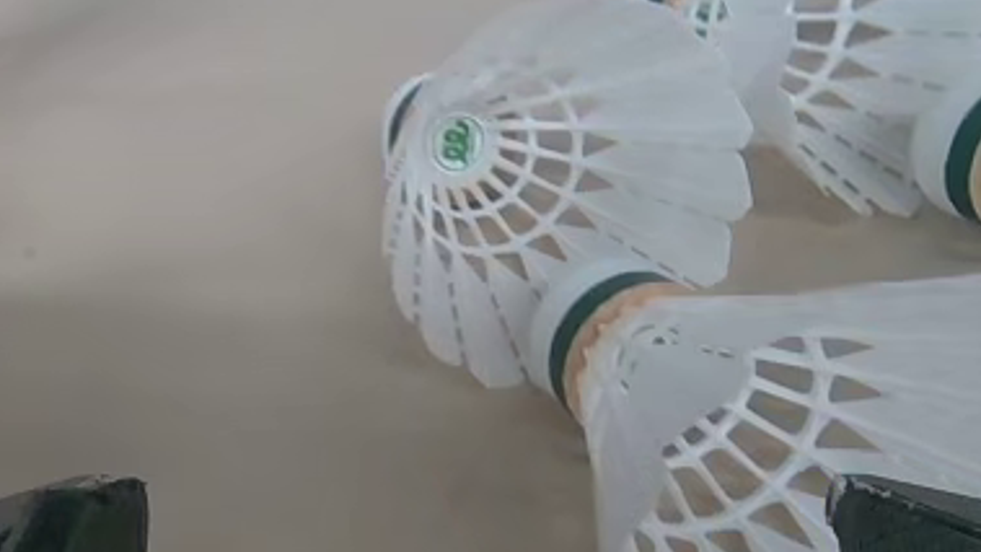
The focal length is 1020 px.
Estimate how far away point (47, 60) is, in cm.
31.9
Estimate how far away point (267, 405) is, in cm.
18.4
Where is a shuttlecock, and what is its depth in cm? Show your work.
Position in the image: (578, 136)
Edges: (388, 263), (732, 86)
Span in the image = sqrt((732 - 388)**2 + (263 - 86)**2) = 387 px
Actual span ~ 6.5 cm
Distance from the camera = focal length * actual span / span in the image = 1020 * 6.5 / 387 = 17.1 cm
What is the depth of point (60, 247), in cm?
23.9
